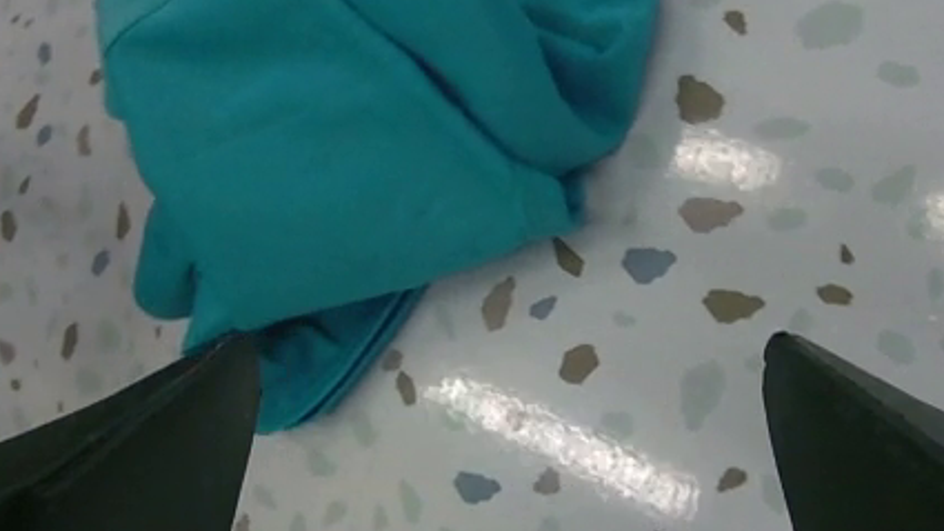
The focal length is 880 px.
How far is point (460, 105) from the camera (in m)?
0.270
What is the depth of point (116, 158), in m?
0.456
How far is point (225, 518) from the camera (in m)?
0.131
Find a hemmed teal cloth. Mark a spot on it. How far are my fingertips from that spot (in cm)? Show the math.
Where the fingertips would meet: at (509, 354), depth ≈ 14.9 cm
Hemmed teal cloth: at (363, 92), depth ≈ 27.1 cm
Forward = object depth − fingertip depth = 27.1 − 14.9 = 12.2 cm
Right of the fingertips ≈ -4.6 cm
Down from the fingertips ≈ -6.6 cm
Straight-line distance = √(forward² + right² + down²) = √(12.2² + (-4.6)² + (-6.6)²) = 14.6 cm
